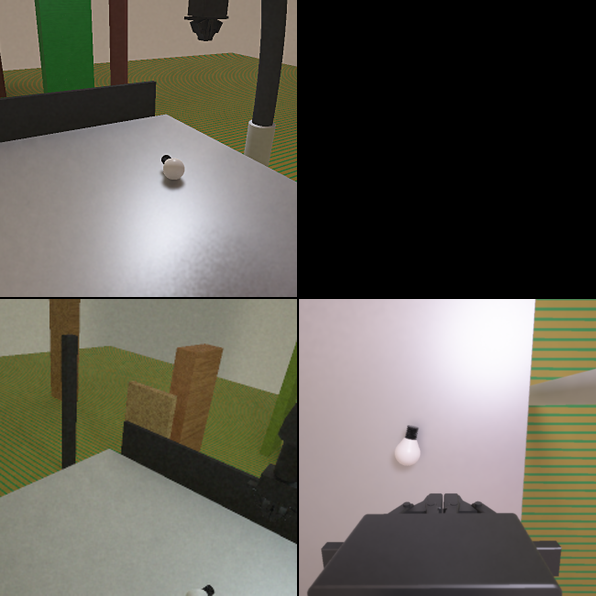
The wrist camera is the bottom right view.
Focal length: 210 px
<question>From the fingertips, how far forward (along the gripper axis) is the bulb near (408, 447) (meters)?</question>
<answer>0.276 meters.</answer>
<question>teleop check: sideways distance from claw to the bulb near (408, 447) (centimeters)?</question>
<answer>7.8 centimeters to the left.</answer>
